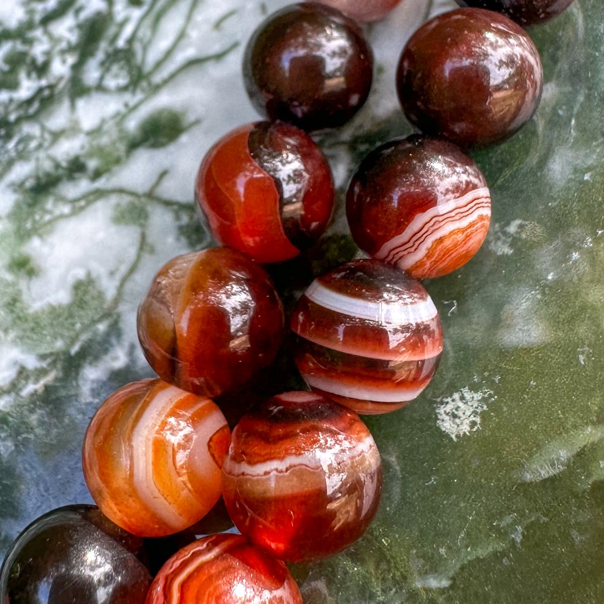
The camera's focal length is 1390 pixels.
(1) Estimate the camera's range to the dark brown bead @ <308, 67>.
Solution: 0.095m
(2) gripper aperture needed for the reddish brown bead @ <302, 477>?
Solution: 0.010m
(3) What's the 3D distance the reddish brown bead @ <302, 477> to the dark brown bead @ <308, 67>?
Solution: 0.028m
